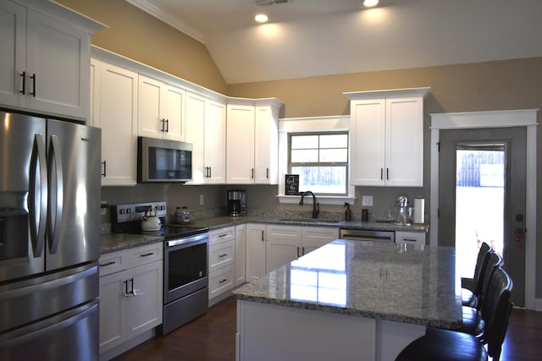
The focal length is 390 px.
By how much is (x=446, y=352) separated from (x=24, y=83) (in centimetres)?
265

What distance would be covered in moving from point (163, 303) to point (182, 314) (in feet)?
1.06

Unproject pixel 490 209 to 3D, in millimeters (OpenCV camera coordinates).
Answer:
(2497, 327, 4430)

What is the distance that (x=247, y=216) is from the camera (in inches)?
213

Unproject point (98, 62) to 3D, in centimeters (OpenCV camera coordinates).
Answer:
(-137, -94, 310)

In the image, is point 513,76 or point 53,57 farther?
point 513,76

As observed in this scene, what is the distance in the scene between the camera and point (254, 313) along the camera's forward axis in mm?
1756

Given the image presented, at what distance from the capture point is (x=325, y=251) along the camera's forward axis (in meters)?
2.78

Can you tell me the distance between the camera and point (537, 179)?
14.0 feet

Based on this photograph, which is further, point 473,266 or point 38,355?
point 473,266

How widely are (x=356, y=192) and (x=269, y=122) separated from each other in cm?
142

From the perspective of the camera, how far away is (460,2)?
12.5ft

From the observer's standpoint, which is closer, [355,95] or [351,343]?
[351,343]

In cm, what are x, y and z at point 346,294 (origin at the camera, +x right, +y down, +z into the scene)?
(34, 51, 174)

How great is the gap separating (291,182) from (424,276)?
10.8 feet

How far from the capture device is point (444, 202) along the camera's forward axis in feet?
15.0

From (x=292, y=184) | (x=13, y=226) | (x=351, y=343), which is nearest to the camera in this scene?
(x=351, y=343)

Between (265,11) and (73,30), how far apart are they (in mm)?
2276

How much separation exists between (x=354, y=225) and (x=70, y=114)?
121 inches

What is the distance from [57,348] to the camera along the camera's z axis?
7.39ft

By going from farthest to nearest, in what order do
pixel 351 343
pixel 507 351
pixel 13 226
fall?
pixel 507 351 > pixel 13 226 > pixel 351 343

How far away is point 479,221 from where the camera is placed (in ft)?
14.6

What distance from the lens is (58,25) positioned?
7.93 ft
